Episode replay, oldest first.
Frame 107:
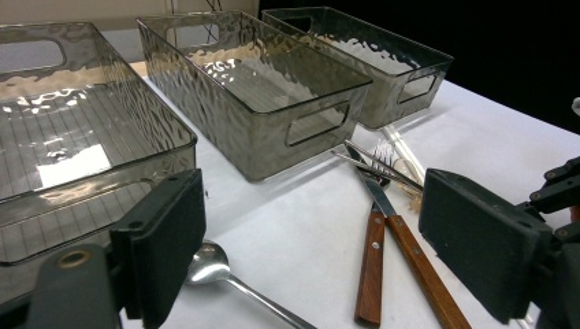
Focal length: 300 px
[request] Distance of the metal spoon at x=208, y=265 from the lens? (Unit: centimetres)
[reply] 19.6
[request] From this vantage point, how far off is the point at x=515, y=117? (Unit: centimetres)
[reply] 47.3
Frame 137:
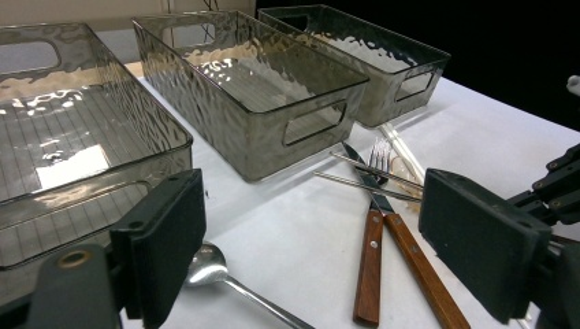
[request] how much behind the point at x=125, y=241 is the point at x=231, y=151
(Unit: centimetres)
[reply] 21.6
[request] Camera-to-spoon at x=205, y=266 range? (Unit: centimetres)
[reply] 19.5
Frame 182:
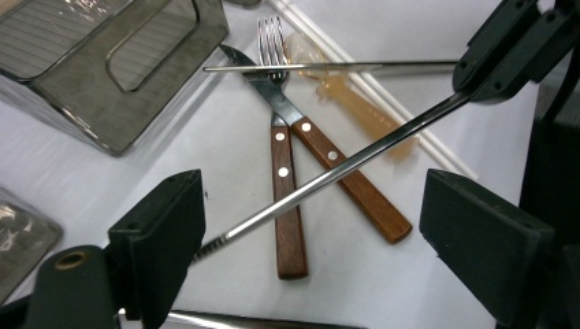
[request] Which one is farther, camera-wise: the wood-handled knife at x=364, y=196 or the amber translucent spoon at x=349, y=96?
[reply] amber translucent spoon
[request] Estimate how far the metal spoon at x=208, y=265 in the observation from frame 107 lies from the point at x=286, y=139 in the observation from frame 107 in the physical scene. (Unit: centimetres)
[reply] 12.6
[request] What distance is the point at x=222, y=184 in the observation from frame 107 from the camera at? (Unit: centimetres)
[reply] 27.5
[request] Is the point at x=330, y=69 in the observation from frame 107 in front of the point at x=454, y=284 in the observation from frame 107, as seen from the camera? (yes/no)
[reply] no
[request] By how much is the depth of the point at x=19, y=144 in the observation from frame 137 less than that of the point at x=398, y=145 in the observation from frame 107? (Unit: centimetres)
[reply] 8.2
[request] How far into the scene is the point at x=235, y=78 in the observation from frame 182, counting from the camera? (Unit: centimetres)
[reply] 24.0
